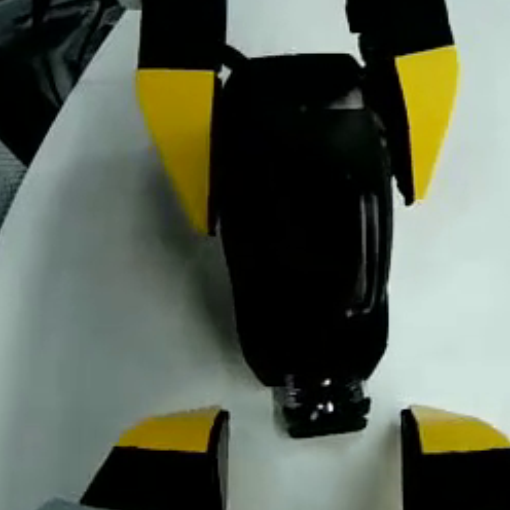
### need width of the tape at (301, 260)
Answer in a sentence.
In reality, the tape at (301, 260) is 4.2 centimetres wide.

